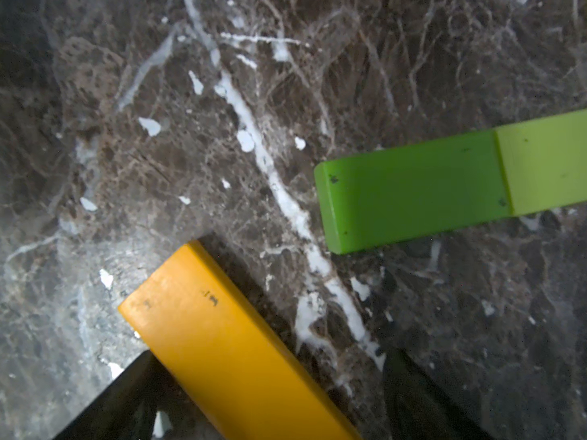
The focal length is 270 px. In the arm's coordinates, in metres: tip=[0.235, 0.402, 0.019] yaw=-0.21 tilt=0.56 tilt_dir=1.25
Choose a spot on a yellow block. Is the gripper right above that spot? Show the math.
Yellow block: pixel (199, 325)
Where the gripper would land: (268, 363)
Gap right in the image: about -0.023 m
Gap up in the image: about 0.016 m
Image right, in the arm's axes = (cos(yaw), sin(yaw)) = (cos(-0.21), sin(-0.21)) = (0.978, -0.208)
Image up, in the arm's axes = (-sin(yaw), cos(yaw)) = (0.208, 0.978)
Move = gap right * image right + gap up * image up = -0.023 * (0.978, -0.208) + 0.016 * (0.208, 0.978) = (-0.019, 0.020) m
Goal = tip + move = (0.235, 0.402) + (-0.019, 0.020) = (0.216, 0.422) m
Length of the move = sqrt((-0.019)^2 + 0.020^2) = 0.028 m
Lined up (within 0.02 m)? 0.028 >= 0.02, so no
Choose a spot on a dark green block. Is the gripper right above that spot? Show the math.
Dark green block: pixel (408, 192)
Where the gripper would land: (268, 363)
Gap right in the image: about 0.047 m
Gap up in the image: about 0.055 m
Image right, in the arm's axes = (cos(yaw), sin(yaw)) = (cos(-0.21), sin(-0.21)) = (0.978, -0.208)
Image up, in the arm's axes = (-sin(yaw), cos(yaw)) = (0.208, 0.978)
Move = gap right * image right + gap up * image up = 0.047 * (0.978, -0.208) + 0.055 * (0.208, 0.978) = (0.057, 0.044) m
Goal = tip + move = (0.235, 0.402) + (0.057, 0.044) = (0.292, 0.446) m
Length of the move = sqrt(0.057^2 + 0.044^2) = 0.072 m
Lined up (within 0.02 m)? 0.072 >= 0.02, so no
